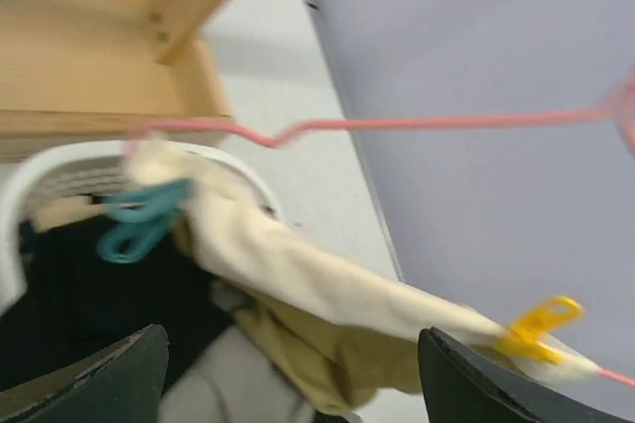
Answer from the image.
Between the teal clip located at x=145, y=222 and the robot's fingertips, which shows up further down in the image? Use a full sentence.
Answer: In the image, the robot's fingertips appear further down.
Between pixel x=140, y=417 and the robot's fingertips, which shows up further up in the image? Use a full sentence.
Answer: In the image, the robot's fingertips appear further up.
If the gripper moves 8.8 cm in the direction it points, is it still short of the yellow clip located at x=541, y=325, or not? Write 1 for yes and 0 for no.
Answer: 0
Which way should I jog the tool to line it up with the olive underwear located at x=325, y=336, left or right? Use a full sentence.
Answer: The side of the gripper that the olive underwear located at x=325, y=336 is on is the right.
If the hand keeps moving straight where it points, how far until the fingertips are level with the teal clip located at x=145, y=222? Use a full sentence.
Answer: Along the tool axis, the teal clip located at x=145, y=222 sits beyond the tool tip by 8.3 cm.
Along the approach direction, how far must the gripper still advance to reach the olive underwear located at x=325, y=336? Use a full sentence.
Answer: To be level with the olive underwear located at x=325, y=336, the gripper must still advance 10.6 cm.
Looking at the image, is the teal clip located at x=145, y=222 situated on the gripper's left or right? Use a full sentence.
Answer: To reach the teal clip located at x=145, y=222, the hand has to go left.
